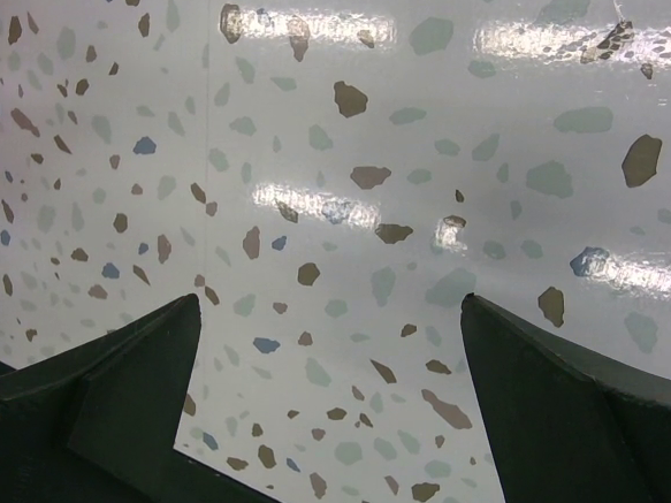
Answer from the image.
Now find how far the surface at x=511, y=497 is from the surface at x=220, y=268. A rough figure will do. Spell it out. Twenty-one centimetres.
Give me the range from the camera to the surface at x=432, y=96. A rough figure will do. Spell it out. Twenty centimetres.
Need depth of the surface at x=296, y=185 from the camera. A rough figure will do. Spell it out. Twenty-five centimetres.
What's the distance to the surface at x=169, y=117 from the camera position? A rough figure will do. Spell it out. Twenty-seven centimetres.
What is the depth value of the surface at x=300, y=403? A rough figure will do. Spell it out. Twenty-nine centimetres.
